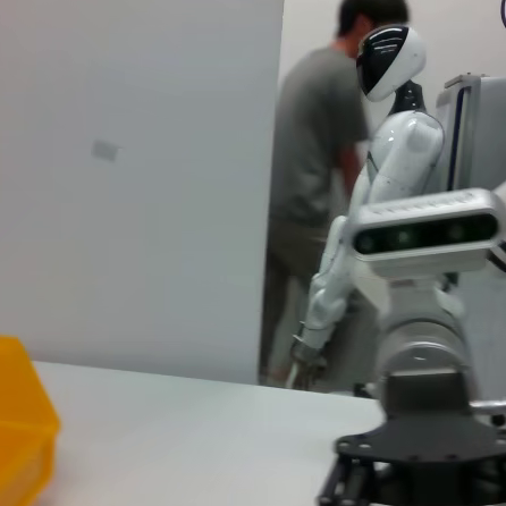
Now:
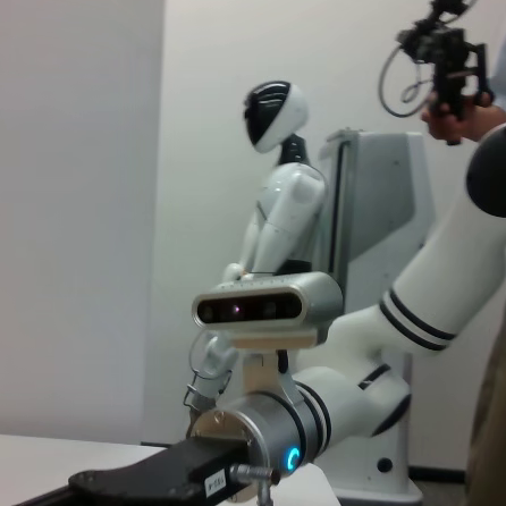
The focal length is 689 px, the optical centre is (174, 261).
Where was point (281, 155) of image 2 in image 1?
[396, 104]
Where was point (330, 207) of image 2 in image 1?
[447, 156]
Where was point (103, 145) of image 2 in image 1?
[223, 102]
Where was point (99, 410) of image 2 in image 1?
[218, 352]
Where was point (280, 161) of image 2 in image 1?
[395, 110]
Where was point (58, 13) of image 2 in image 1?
out of view
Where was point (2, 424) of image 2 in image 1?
[130, 363]
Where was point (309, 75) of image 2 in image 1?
[426, 17]
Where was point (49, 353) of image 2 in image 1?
[171, 299]
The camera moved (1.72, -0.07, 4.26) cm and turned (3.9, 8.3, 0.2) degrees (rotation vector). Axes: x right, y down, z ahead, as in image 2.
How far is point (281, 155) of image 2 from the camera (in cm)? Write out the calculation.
Same point in image 1: (396, 104)
Lens distortion: small
Corrected for the turn = (396, 104) rotated by (-3.9, -8.3, -0.2) degrees = (287, 157)
Disparity in x = 287 − 281 = 6 px, too small to triangulate
Estimated depth ≈ 205.2 cm
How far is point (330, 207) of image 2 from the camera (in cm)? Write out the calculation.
Same point in image 1: (447, 156)
Lens distortion: small
Corrected for the turn = (447, 156) rotated by (-3.9, -8.3, -0.2) degrees = (335, 206)
Disparity in x = 335 − 330 = 5 px, too small to triangulate
Estimated depth ≈ 196.7 cm
